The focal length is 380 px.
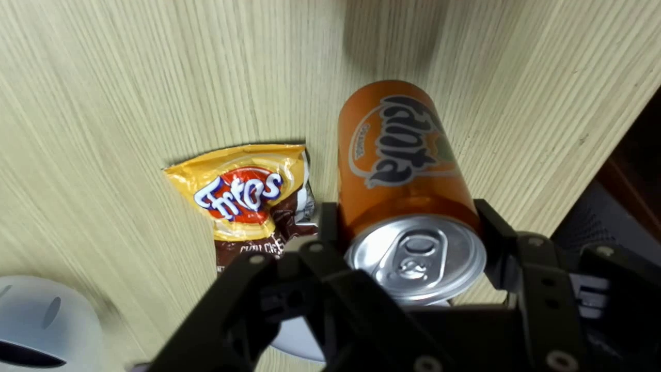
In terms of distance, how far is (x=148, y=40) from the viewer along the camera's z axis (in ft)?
0.803

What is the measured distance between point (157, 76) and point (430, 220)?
221 millimetres

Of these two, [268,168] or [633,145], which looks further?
[633,145]

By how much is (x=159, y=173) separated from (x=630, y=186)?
655 mm

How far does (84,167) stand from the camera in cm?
32.9

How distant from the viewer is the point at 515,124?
0.277 metres

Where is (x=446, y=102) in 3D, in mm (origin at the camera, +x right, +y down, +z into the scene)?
(81, -59, 268)

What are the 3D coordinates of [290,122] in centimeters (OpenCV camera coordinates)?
(-3.2, -4.8, 28.6)

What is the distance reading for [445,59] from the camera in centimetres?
24.6

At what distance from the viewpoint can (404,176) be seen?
14.6 cm

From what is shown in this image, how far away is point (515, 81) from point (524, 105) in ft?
0.072

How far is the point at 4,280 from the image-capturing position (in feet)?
1.465

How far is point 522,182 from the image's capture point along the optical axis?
31.6 cm

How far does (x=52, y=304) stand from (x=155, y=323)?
0.464ft

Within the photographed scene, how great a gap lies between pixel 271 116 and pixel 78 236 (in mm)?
276

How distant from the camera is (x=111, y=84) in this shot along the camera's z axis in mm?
269

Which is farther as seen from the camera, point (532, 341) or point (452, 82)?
point (452, 82)

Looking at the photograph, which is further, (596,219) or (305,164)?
(596,219)

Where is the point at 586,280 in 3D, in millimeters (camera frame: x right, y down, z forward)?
(76, 28, 114)

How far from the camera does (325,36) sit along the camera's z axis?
238mm

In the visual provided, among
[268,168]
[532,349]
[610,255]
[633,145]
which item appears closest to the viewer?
[532,349]

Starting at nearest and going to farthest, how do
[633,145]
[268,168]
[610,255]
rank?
[610,255] → [268,168] → [633,145]

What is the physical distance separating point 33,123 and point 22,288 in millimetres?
247
